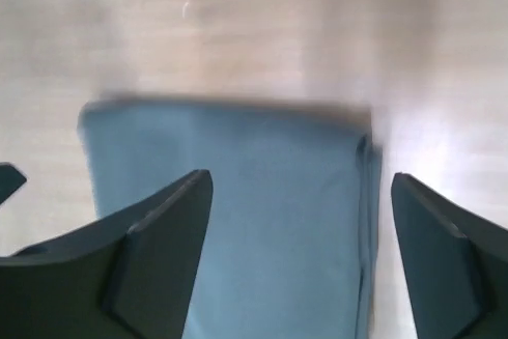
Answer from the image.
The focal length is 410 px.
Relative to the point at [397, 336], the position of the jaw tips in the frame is higher.
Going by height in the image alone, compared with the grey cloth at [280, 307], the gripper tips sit higher.
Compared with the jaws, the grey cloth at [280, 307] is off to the left.
